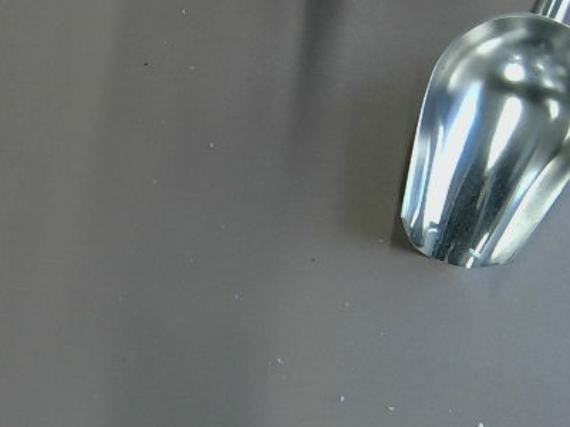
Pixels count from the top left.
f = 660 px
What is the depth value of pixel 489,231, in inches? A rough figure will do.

16 in.

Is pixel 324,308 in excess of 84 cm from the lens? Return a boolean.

False

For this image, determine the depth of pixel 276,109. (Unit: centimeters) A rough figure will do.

42 cm.

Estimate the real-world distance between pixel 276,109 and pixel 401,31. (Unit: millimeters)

96 mm.

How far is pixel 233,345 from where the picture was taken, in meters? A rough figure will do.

0.41 m.

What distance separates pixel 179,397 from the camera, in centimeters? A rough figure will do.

40 cm.

